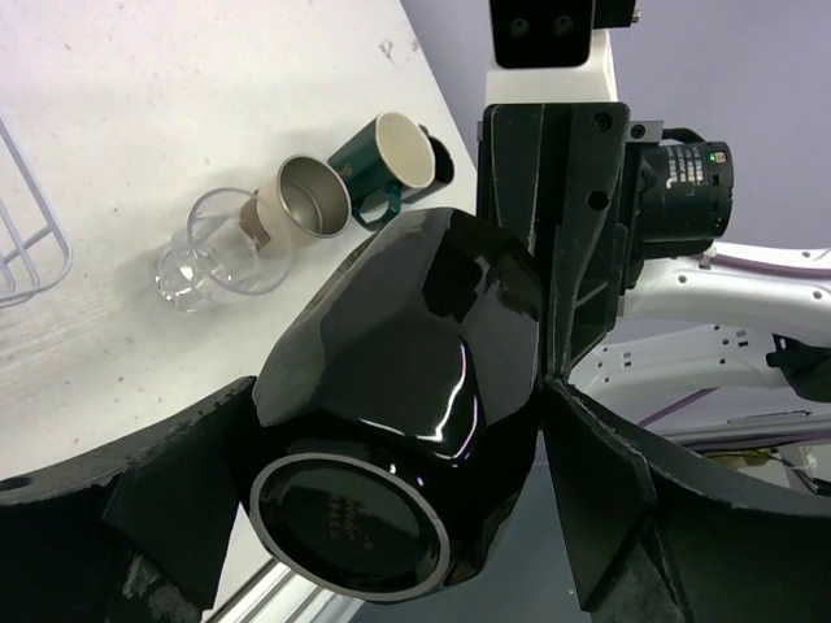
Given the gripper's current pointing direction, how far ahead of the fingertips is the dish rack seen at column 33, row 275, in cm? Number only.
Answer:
16.3
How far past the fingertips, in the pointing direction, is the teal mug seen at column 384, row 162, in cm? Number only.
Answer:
35.3
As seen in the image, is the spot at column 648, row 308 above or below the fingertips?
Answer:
above
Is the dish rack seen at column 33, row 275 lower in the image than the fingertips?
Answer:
no
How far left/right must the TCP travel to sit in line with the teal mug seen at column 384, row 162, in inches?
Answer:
1.1 left
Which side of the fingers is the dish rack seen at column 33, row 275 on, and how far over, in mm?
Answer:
251 left
